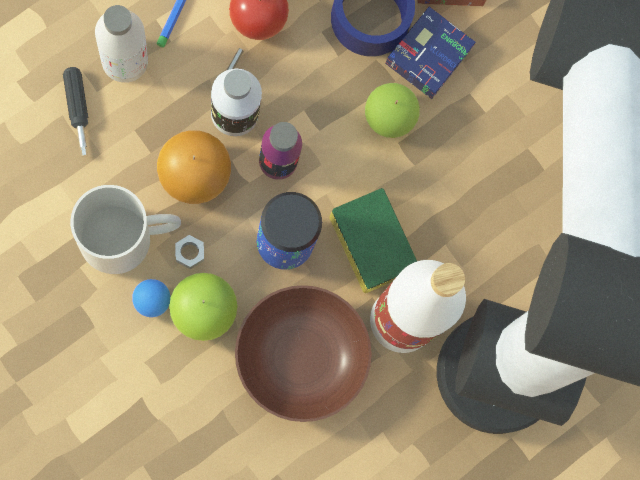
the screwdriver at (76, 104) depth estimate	1.56 meters
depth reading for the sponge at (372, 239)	1.54 meters
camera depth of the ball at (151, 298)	1.50 meters
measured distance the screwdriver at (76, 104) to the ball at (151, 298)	0.25 meters
